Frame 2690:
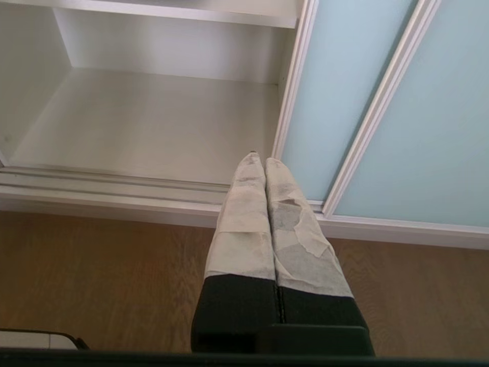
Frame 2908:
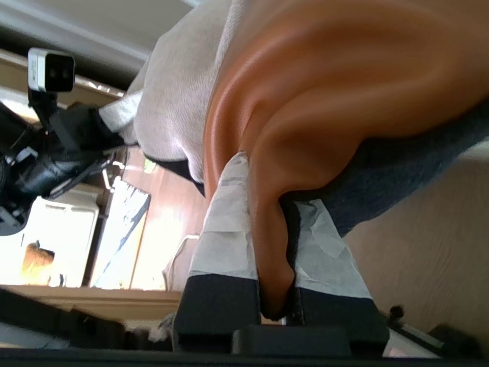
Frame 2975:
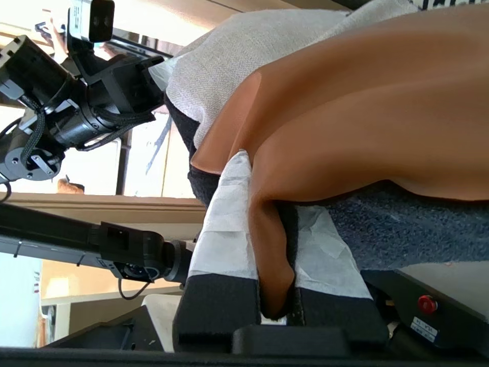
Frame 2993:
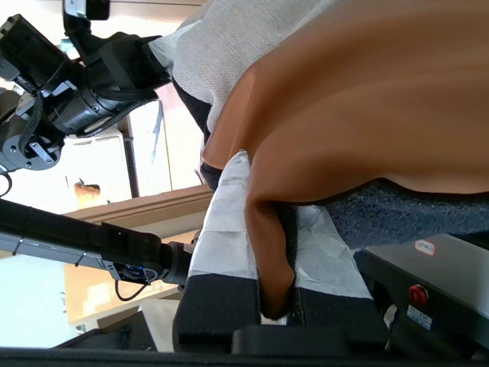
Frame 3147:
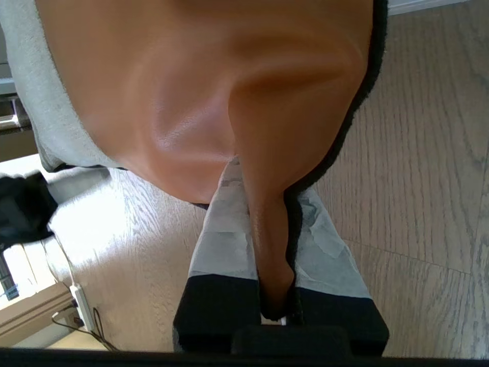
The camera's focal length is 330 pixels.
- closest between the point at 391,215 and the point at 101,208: the point at 391,215
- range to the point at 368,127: 30.4 centimetres
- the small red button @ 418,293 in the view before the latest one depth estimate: 50.5 centimetres
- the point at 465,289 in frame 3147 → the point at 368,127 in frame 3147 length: 16.7 centimetres
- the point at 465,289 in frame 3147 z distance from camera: 29.5 centimetres
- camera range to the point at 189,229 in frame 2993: 168.4 centimetres
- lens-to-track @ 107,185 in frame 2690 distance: 83.8 centimetres
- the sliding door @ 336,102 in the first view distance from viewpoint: 60.8 centimetres
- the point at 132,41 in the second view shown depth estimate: 53.4 centimetres
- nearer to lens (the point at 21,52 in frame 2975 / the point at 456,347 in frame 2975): the point at 21,52 in frame 2975
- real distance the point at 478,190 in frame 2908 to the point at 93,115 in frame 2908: 75.9 centimetres
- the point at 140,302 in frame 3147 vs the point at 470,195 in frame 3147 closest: the point at 470,195 in frame 3147
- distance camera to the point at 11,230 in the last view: 31.8 centimetres
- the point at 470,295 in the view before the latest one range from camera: 43.9 centimetres
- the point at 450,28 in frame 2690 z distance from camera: 46.7 centimetres
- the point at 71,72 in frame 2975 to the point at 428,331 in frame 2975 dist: 65.6 centimetres
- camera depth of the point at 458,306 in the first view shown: 82.7 centimetres
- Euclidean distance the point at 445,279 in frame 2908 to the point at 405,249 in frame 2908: 10.9 centimetres
